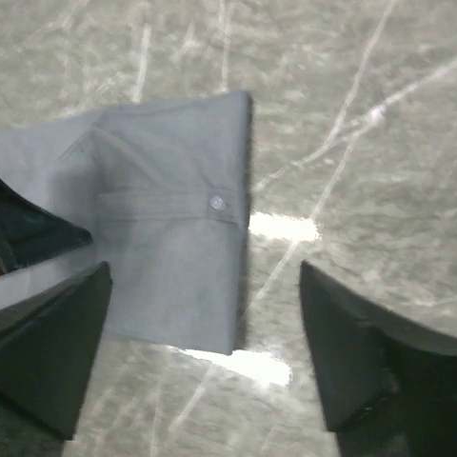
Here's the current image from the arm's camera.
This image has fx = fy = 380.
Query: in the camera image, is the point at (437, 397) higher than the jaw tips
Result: No.
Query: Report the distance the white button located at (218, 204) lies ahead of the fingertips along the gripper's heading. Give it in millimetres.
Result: 160 millimetres ahead.
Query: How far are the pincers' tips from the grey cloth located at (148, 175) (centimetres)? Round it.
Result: 27 centimetres in a straight line.
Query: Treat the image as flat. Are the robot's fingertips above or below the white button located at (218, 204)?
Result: In the image, the robot's fingertips are below the white button located at (218, 204).
